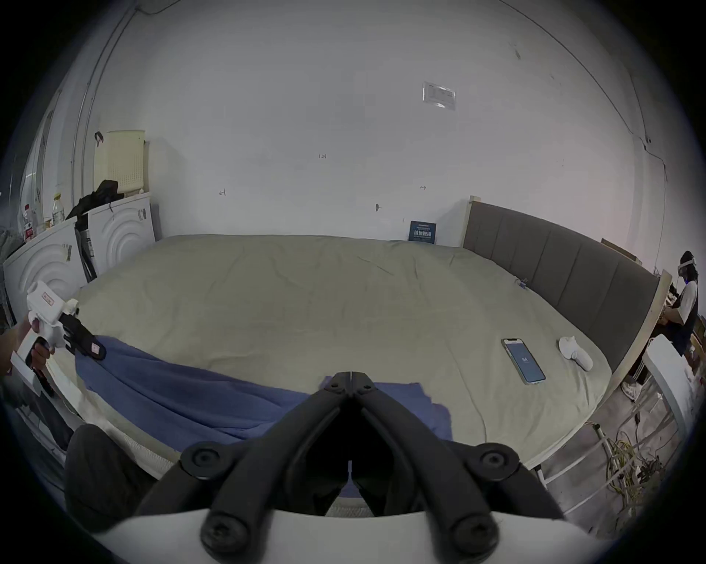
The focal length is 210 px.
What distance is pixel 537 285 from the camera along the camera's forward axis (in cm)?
59.4

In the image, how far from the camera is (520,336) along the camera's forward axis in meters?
0.425

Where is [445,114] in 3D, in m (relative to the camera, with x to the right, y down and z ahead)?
(0.559, -1.018, 0.915)

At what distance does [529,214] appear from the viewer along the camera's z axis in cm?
120.1

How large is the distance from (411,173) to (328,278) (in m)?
0.872

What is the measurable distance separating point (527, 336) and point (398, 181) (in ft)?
3.364

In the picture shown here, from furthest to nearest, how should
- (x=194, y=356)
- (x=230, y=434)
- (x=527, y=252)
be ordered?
1. (x=527, y=252)
2. (x=194, y=356)
3. (x=230, y=434)

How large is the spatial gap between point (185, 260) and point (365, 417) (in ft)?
3.168

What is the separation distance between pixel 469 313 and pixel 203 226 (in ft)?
5.009

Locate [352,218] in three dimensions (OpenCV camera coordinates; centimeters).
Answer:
(-0.2, -37.9, 119.5)

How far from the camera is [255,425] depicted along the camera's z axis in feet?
0.698

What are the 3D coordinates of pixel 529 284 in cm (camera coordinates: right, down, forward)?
(69.3, 0.9, 63.3)

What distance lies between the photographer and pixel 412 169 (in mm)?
1078

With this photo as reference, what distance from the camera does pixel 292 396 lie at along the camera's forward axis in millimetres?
282

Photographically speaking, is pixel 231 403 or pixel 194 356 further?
pixel 194 356

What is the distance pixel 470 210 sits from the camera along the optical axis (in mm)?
1107

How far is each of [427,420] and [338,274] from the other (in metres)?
0.511

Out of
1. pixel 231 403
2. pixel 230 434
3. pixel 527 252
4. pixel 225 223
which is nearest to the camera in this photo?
pixel 230 434

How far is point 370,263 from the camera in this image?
2.582ft

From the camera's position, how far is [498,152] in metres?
1.007

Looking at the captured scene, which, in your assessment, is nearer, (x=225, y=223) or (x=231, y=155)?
(x=231, y=155)

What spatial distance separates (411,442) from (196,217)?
157.8 cm

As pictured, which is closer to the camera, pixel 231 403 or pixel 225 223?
pixel 231 403
